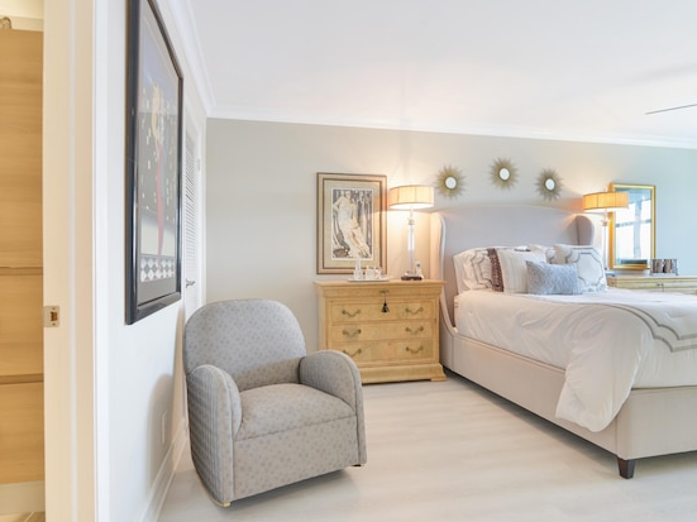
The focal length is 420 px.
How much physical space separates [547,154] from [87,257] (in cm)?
467

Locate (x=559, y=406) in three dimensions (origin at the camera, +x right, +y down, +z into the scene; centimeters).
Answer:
(120, 83, 240)

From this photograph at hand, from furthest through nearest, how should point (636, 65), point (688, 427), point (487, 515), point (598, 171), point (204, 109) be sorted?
point (598, 171), point (204, 109), point (636, 65), point (688, 427), point (487, 515)

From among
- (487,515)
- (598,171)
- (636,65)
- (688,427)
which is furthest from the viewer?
(598,171)

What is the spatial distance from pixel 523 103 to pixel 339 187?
184 centimetres

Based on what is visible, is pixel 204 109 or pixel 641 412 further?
pixel 204 109

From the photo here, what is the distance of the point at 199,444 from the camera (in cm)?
204

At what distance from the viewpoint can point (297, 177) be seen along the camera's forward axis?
4.12 metres

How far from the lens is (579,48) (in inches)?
113

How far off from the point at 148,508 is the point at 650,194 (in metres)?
5.65

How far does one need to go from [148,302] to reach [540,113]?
392 centimetres

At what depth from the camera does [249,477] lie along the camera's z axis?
187 centimetres

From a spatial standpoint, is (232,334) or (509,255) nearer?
(232,334)

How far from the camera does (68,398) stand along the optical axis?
3.92ft

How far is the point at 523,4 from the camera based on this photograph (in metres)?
2.37

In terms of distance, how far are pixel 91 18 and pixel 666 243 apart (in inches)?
230

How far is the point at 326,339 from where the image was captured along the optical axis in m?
3.66

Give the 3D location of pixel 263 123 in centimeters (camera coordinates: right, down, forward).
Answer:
(-81, -131, 406)

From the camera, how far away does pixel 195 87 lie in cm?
319

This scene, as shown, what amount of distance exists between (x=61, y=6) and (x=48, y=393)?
108 centimetres

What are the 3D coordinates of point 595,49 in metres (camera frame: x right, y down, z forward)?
(1.67, -1.43, 2.88)

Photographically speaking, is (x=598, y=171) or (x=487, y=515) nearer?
(x=487, y=515)

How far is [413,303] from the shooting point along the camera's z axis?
3853mm
